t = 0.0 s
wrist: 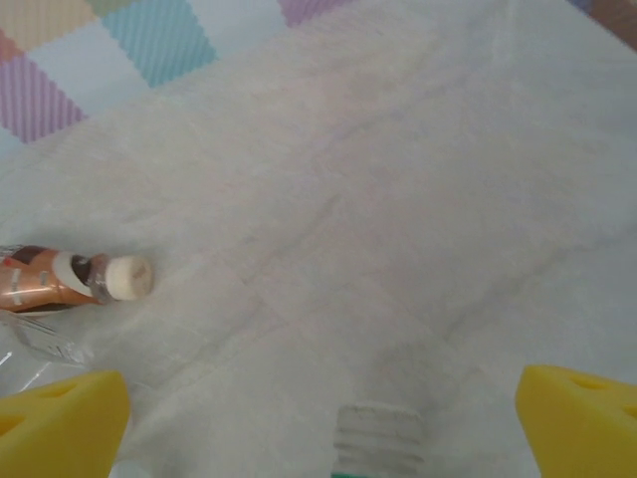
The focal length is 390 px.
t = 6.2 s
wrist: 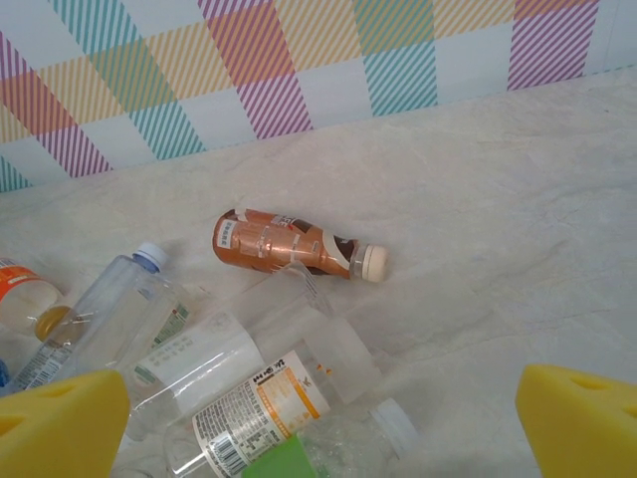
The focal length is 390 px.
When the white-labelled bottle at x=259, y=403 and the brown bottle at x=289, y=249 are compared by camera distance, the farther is the brown bottle.
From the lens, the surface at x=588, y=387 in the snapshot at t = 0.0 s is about 0.08 m away.
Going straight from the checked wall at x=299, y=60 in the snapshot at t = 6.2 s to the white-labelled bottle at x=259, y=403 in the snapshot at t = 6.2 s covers 0.41 m.
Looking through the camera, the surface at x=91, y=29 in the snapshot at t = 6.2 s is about 0.48 m away.
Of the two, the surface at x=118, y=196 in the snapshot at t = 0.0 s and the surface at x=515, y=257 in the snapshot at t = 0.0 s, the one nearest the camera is the surface at x=515, y=257 in the snapshot at t = 0.0 s.
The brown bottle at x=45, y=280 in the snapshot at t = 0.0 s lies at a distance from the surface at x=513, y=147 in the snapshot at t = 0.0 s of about 0.34 m.
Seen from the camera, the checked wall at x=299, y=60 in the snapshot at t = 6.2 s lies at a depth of 0.50 m.
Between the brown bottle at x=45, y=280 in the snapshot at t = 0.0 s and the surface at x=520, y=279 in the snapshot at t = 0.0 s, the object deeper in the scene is the brown bottle at x=45, y=280 in the snapshot at t = 0.0 s.
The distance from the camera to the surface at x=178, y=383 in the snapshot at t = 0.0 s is 0.25 m.
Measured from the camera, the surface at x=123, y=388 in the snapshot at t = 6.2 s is 0.09 m away.
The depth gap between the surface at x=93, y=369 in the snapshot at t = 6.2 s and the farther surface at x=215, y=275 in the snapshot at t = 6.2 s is 0.09 m.
